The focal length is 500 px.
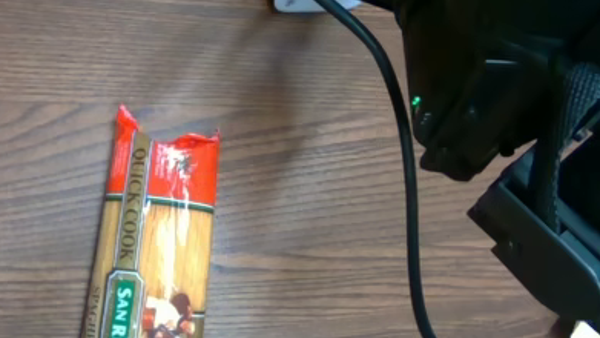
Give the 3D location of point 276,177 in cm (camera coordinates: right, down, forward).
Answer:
(-2.0, 0.8, 41.8)

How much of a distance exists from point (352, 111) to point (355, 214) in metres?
0.093

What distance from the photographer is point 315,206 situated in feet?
1.393

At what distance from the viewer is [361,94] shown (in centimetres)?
46.4

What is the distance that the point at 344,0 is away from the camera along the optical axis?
1.484 ft

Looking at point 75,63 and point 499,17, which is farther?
point 75,63

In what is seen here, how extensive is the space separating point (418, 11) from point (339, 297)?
0.852 ft

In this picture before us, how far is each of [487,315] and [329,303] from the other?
154 millimetres

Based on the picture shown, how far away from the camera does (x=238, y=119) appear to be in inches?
16.47

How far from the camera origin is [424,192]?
46.3 cm

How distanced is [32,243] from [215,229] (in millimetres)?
135

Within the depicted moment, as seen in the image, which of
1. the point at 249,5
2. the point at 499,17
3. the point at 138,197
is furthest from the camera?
the point at 249,5

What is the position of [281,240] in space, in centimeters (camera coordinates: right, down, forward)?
(-1.6, 5.9, 40.8)

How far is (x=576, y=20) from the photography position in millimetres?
158

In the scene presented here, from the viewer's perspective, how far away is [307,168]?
1.411 ft

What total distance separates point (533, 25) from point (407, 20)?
0.073 m

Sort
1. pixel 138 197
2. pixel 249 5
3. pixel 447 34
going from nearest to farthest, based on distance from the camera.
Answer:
pixel 447 34 → pixel 138 197 → pixel 249 5

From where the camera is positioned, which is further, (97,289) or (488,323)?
(488,323)

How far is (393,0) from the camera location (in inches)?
10.25

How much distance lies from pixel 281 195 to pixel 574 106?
0.273 meters

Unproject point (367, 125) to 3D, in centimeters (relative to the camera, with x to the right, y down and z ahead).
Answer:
(5.9, -3.8, 45.9)

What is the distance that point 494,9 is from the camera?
170mm

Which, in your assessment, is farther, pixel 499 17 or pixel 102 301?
pixel 102 301
